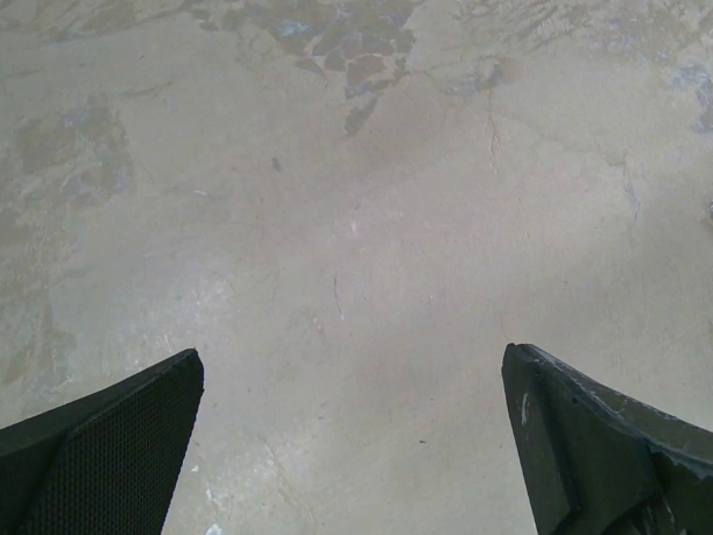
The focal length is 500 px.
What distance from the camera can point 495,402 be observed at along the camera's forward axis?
0.966 feet

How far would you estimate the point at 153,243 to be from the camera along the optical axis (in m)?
0.335

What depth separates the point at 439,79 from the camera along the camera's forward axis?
34.9 cm

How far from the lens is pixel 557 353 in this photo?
0.298 m

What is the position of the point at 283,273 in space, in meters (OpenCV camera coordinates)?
(-0.046, 0.004, 0.324)

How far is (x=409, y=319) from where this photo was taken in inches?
12.21

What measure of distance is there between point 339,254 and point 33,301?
0.199 m

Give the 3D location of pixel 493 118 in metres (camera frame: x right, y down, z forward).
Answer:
(0.094, -0.102, 0.339)

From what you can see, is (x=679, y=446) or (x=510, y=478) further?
(x=510, y=478)

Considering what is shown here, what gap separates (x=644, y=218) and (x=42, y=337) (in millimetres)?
393

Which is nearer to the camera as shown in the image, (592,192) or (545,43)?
(592,192)

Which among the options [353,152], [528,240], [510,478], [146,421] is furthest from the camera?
[353,152]

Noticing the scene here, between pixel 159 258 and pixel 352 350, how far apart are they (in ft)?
0.459

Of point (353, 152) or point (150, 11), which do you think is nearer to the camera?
point (353, 152)

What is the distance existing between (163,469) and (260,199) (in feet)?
0.790

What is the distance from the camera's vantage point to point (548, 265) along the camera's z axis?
31.2 cm

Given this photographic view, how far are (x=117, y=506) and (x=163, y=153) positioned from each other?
0.974 ft

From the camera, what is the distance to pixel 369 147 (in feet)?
1.117

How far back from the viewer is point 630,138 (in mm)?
328

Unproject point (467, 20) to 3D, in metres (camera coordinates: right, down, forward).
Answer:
(0.081, -0.180, 0.359)

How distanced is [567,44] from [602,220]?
0.438 feet

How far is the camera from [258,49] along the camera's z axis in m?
0.366

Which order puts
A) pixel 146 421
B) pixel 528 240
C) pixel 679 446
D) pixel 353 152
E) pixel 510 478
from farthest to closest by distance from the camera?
pixel 353 152 > pixel 528 240 > pixel 510 478 > pixel 146 421 > pixel 679 446
